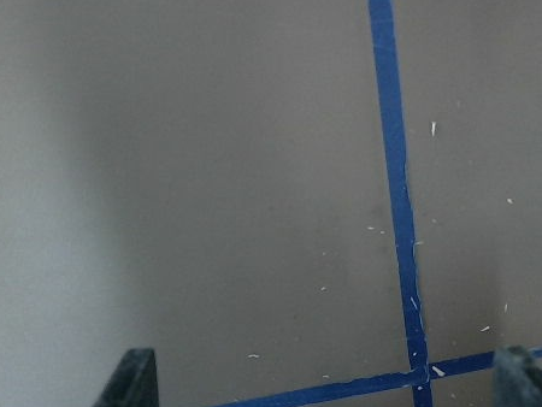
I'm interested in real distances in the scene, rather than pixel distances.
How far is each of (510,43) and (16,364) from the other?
0.886 ft

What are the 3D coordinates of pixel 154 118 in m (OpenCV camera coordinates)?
(-0.050, -0.036, 0.243)

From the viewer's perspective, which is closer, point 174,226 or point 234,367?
point 174,226

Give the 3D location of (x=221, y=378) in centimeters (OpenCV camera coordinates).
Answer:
(-2.5, 8.7, 27.9)

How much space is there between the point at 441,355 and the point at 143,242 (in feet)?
0.516

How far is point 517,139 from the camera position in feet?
0.827

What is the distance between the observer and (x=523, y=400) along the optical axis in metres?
0.120

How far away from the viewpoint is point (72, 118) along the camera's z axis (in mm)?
241

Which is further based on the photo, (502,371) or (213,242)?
(213,242)

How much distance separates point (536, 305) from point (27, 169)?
0.248m

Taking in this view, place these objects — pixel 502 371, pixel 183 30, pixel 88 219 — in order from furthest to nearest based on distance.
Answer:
1. pixel 88 219
2. pixel 183 30
3. pixel 502 371

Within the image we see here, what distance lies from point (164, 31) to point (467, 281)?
0.180 meters

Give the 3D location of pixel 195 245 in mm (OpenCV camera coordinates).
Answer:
(-35, 19, 259)

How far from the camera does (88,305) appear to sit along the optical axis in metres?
0.265

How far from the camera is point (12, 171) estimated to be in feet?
0.808

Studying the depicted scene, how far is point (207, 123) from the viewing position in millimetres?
244

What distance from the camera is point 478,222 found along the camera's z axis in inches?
10.32

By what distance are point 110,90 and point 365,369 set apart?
7.05 inches

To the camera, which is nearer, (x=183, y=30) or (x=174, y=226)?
(x=183, y=30)

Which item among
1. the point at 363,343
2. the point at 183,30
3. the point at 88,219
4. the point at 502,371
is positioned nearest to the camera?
the point at 502,371

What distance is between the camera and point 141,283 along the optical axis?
0.263 meters

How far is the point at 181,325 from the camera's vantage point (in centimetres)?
27.0

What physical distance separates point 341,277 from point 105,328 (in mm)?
115
